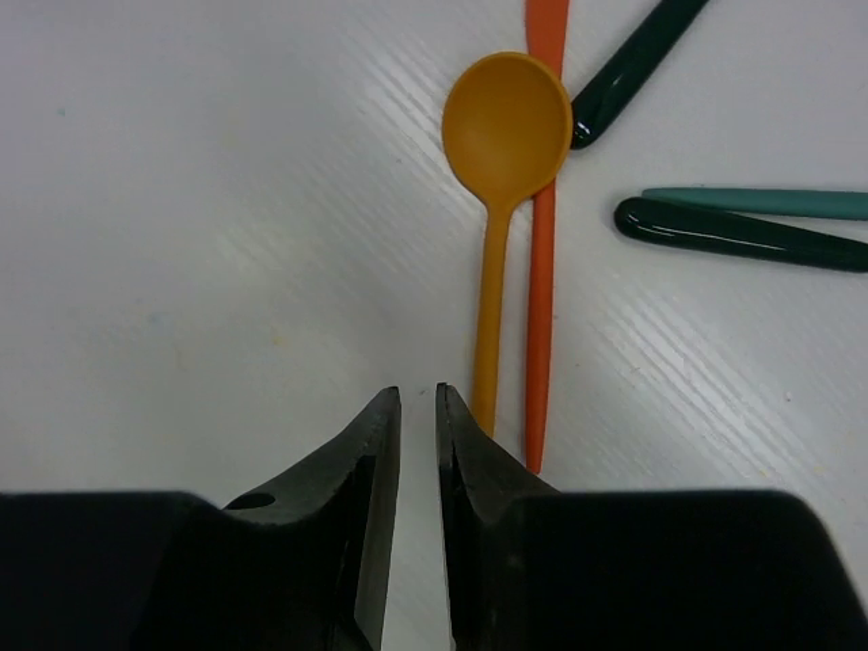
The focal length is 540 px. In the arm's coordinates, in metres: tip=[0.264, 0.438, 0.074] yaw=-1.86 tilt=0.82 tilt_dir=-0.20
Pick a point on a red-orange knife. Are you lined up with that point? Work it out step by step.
Red-orange knife: pixel (543, 243)
Going straight down, the gripper lands at: (433, 377)
Error right in the image ~ 0.038 m
Error up in the image ~ 0.045 m
Image right, in the arm's axes = (cos(yaw), sin(yaw)) = (cos(-1.86), sin(-1.86)) = (-0.285, -0.958)
Image up, in the arm's axes = (-sin(yaw), cos(yaw)) = (0.958, -0.285)
Move = error right * image right + error up * image up = 0.038 * (-0.285, -0.958) + 0.045 * (0.958, -0.285) = (0.032, -0.049) m
Goal = tip + move = (0.264, 0.438) + (0.032, -0.049) = (0.296, 0.389) m
Length of the move = sqrt(0.032**2 + (-0.049)**2) = 0.059 m
Lined up (within 0.02 m)? 0.059 >= 0.02, so no
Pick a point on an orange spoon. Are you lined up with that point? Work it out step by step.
Orange spoon: pixel (503, 136)
Going straight down, the gripper lands at: (433, 377)
Error right in the image ~ 0.026 m
Error up in the image ~ 0.079 m
Image right, in the arm's axes = (cos(yaw), sin(yaw)) = (cos(-1.86), sin(-1.86)) = (-0.285, -0.958)
Image up, in the arm's axes = (-sin(yaw), cos(yaw)) = (0.958, -0.285)
Move = error right * image right + error up * image up = 0.026 * (-0.285, -0.958) + 0.079 * (0.958, -0.285) = (0.068, -0.047) m
Goal = tip + move = (0.264, 0.438) + (0.068, -0.047) = (0.332, 0.391) m
Length of the move = sqrt(0.068**2 + (-0.047)**2) = 0.083 m
Lined up (within 0.02 m)? 0.083 >= 0.02, so no
